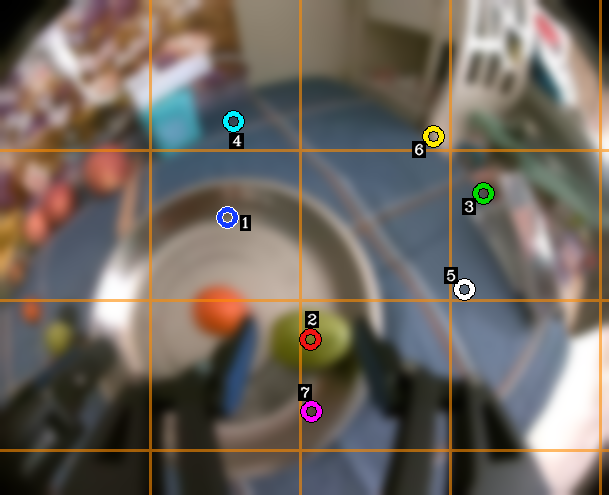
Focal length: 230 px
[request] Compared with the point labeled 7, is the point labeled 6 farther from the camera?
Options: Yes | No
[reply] Yes
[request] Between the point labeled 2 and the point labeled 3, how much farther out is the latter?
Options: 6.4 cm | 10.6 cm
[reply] 10.6 cm
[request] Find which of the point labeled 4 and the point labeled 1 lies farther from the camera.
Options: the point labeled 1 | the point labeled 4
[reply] the point labeled 4
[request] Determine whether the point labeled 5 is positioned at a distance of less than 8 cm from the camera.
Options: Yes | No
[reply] No
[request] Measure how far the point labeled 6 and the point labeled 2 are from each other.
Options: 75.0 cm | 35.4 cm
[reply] 35.4 cm
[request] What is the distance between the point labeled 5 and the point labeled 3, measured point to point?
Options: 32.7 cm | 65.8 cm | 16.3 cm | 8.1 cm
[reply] 16.3 cm
